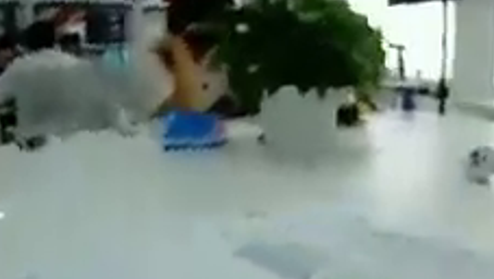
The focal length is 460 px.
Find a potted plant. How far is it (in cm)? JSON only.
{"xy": [301, 53], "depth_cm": 75.1}
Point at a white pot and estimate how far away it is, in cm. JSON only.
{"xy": [294, 118], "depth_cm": 83.6}
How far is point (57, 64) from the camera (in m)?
2.13
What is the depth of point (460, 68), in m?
5.21
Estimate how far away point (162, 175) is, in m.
0.68
